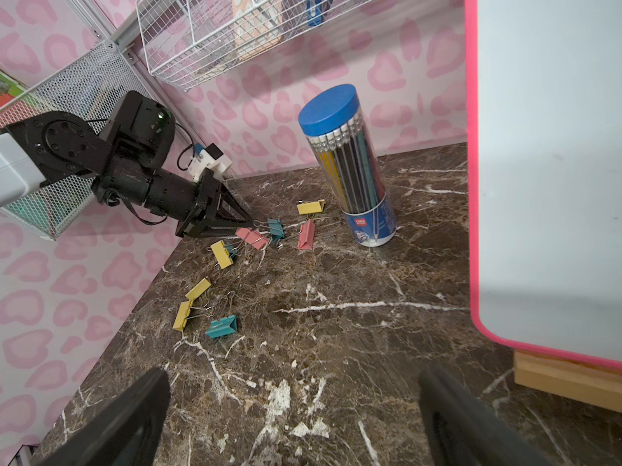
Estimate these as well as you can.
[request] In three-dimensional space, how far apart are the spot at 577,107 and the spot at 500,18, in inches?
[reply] roughly 2.3in
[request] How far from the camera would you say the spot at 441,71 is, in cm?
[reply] roughly 43.2cm
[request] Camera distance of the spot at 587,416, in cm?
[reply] roughly 22.2cm
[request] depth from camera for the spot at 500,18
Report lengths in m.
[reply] roughly 0.145m
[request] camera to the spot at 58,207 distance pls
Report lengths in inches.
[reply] roughly 17.3in
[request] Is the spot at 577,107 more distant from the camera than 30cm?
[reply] no
